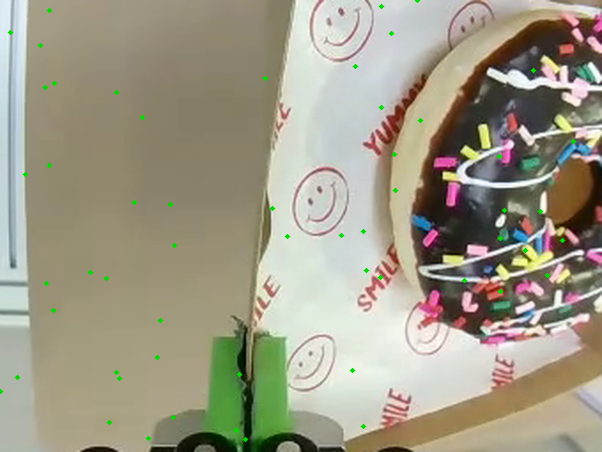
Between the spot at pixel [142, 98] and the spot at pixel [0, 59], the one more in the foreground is the spot at pixel [142, 98].
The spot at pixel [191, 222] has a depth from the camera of 434 mm.
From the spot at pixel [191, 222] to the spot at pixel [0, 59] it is 241 mm.
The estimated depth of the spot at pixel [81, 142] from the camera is 401 mm.
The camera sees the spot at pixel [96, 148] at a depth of 405 mm.
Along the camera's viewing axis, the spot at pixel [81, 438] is 462 mm out.
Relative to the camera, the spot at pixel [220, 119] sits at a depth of 419 mm.
